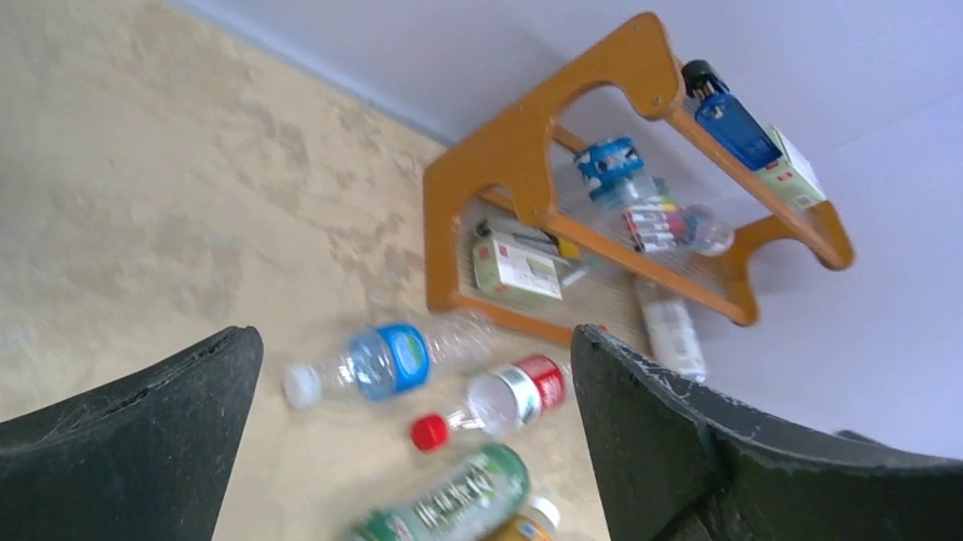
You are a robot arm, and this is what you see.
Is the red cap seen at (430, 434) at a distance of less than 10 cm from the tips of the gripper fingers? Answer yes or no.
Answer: No.
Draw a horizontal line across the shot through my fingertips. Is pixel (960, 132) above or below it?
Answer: Above.
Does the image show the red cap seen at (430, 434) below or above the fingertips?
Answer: Below.
